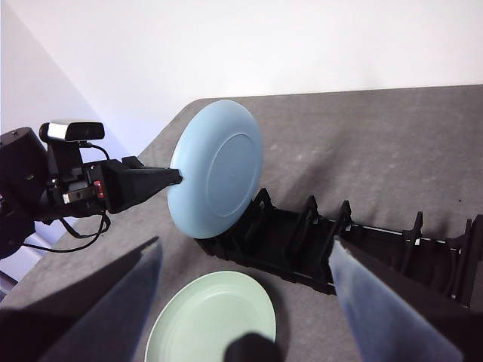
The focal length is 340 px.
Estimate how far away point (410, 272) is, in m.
0.44
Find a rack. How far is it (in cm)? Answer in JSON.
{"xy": [302, 241], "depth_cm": 52.7}
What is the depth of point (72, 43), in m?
1.20
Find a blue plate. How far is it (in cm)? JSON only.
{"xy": [219, 167], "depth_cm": 43.3}
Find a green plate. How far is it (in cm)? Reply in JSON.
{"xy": [212, 320], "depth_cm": 51.5}
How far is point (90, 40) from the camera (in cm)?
113.6
